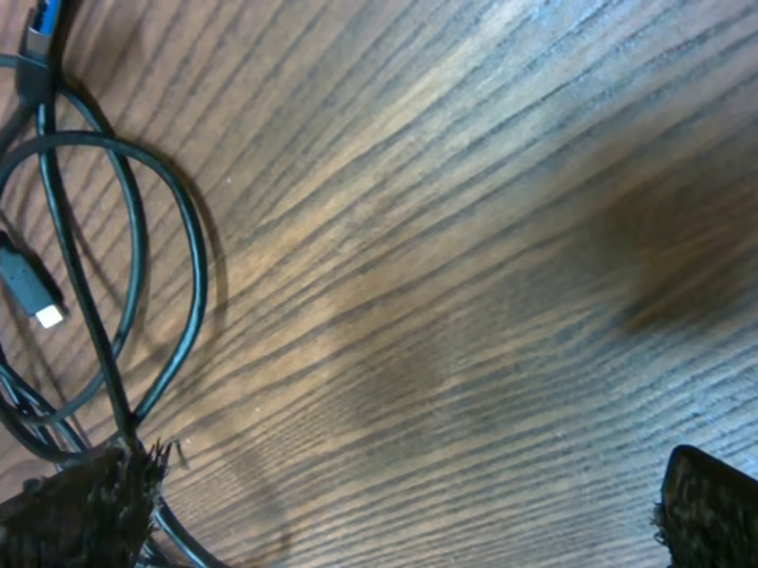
how much left or right till im lined up with the plug at column 27, row 278
I need it in meters. Number only. Positive means right.
-0.154
If the gripper moves 0.04 m in the direction it points, is it still short of the plug at column 27, row 278, or not? (Y/N)
Y
